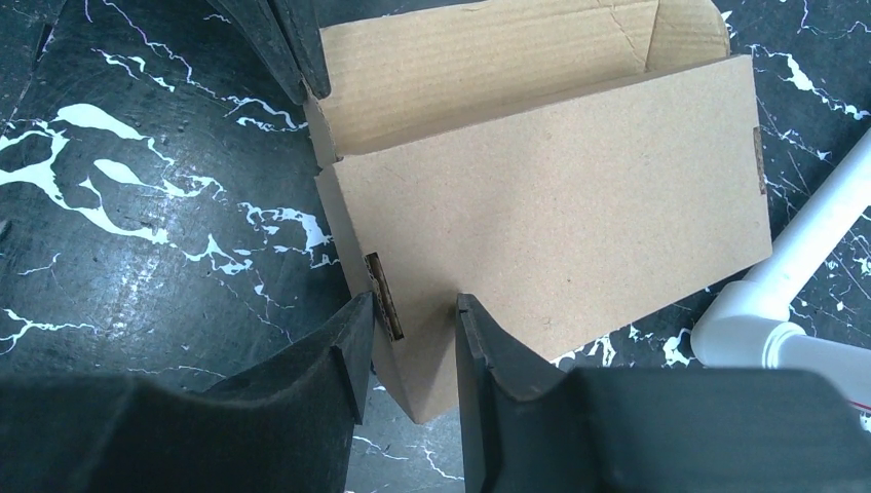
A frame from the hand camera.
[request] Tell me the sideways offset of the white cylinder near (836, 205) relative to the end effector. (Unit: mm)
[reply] 242 millimetres to the right.
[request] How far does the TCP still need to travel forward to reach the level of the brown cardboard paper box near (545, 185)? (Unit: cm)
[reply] 3.7 centimetres.
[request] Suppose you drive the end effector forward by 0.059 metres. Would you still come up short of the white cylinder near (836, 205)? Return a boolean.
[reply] True
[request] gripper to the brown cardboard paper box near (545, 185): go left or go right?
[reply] Right.
